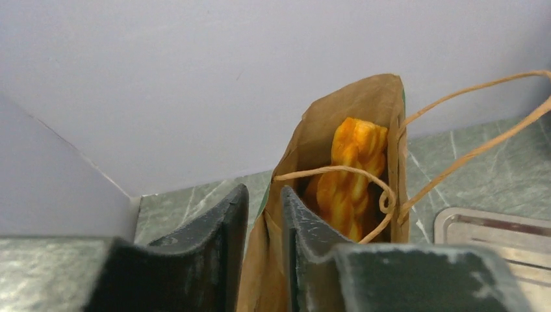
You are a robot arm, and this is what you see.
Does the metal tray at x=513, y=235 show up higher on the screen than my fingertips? No
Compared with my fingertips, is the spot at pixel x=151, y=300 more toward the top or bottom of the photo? Bottom
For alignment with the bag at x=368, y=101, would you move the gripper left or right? Right
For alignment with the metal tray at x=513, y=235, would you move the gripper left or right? Right
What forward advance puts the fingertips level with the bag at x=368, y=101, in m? About 0.143 metres
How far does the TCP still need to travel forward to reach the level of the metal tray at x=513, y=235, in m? About 0.087 metres
